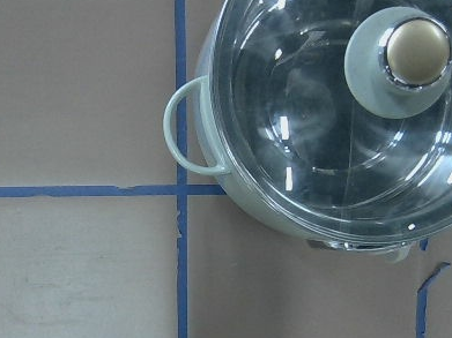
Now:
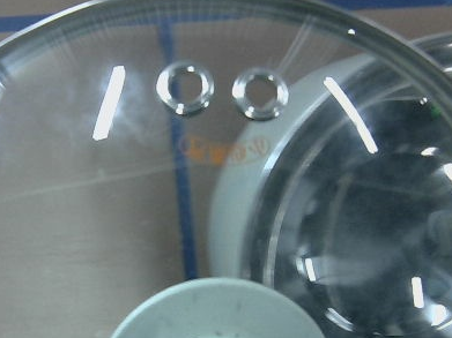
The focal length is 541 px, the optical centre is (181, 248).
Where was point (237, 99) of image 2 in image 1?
out of view
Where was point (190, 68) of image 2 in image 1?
out of view
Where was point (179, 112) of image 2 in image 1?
out of view
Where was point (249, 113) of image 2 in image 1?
out of view
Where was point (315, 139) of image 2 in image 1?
out of view
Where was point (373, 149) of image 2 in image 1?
out of view
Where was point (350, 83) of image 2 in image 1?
out of view
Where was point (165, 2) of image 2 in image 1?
out of view
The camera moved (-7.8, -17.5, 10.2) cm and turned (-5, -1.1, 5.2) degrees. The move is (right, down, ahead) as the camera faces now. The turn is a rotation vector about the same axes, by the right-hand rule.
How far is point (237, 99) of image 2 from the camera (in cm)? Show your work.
Same point in image 1: out of view, so can't triangulate
Depth by eye ≈ 23.5 cm
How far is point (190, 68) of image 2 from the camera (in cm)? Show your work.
Same point in image 1: out of view, so can't triangulate
Depth by eye ≈ 23.0 cm
